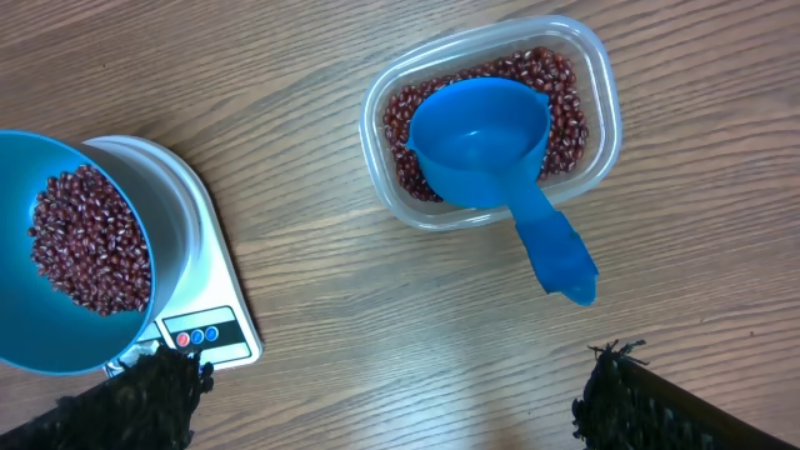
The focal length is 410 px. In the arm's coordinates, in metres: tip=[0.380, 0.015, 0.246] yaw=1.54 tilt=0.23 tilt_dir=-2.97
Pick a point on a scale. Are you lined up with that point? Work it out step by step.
Scale: pixel (204, 323)
Where the gripper would land: (410, 221)
Offset right in the picture ≈ -0.182 m
Offset up in the picture ≈ -0.107 m
Picture right, in the arm's axes = (cos(yaw), sin(yaw)) = (cos(1.54), sin(1.54)) = (0.031, 1.000)
Picture up, in the arm's axes = (-sin(yaw), cos(yaw)) = (-1.000, 0.031)
Move = offset right × picture right + offset up × picture up = -0.182 × (0.031, 1.000) + (-0.107) × (-1.000, 0.031) = (0.101, -0.185) m
Target = tip + move = (0.380, 0.015) + (0.101, -0.185) = (0.481, -0.170) m
Distance to move = √(0.101² + (-0.185)²) = 0.211 m
Lined up (within 0.02 m)? 0.211 ≥ 0.02, so no
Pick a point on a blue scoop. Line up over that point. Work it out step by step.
Blue scoop: pixel (481, 120)
Where the gripper would land: (410, 221)
Offset right in the picture ≈ 0.050 m
Offset up in the picture ≈ 0.067 m
Picture right, in the arm's axes = (cos(yaw), sin(yaw)) = (cos(1.54), sin(1.54)) = (0.031, 1.000)
Picture up, in the arm's axes = (-sin(yaw), cos(yaw)) = (-1.000, 0.031)
Move = offset right × picture right + offset up × picture up = 0.050 × (0.031, 1.000) + 0.067 × (-1.000, 0.031) = (-0.065, 0.052) m
Target = tip + move = (0.380, 0.015) + (-0.065, 0.052) = (0.315, 0.067) m
Distance to move = √((-0.065)² + 0.052²) = 0.083 m
Lined up to begin with (within 0.02 m)? 0.083 ≥ 0.02, so no
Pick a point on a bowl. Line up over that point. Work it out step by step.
Bowl: pixel (59, 341)
Where the gripper would land: (410, 221)
Offset right in the picture ≈ -0.265 m
Offset up in the picture ≈ -0.098 m
Picture right, in the arm's axes = (cos(yaw), sin(yaw)) = (cos(1.54), sin(1.54)) = (0.031, 1.000)
Picture up, in the arm's axes = (-sin(yaw), cos(yaw)) = (-1.000, 0.031)
Move = offset right × picture right + offset up × picture up = -0.265 × (0.031, 1.000) + (-0.098) × (-1.000, 0.031) = (0.090, -0.268) m
Target = tip + move = (0.380, 0.015) + (0.090, -0.268) = (0.470, -0.253) m
Distance to move = √(0.090² + (-0.268)²) = 0.283 m
Lined up to begin with (within 0.02 m)? 0.283 ≥ 0.02, so no
